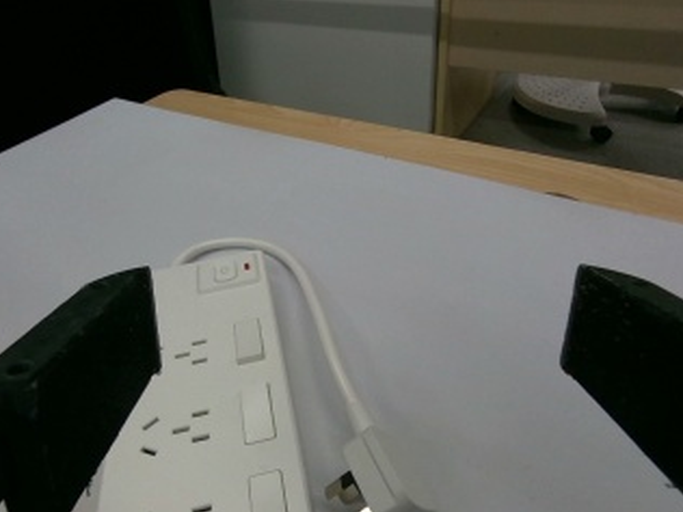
Operator: How far from the camera would you say the surface at 556,89 is, in cm?
Robot: 171.3
Operator: So how far away from us is the surface at 279,262 in this picture, in cm?
Robot: 33.2
Operator: Camera distance of the surface at 476,240, in cm?
Robot: 33.6
Operator: Give the 3D distance separating the surface at 476,240 and the surface at 426,141. Report lengths in cm.
Robot: 19.0
Operator: Okay, the surface at 416,385 versus the surface at 426,141: which one's closer to the camera?
Robot: surface at 416,385
Operator: What's the range from the camera to the surface at 437,463, in cm?
Robot: 21.7
Operator: How far is the surface at 450,474 from me, looking through this camera, in cm?
Robot: 21.3
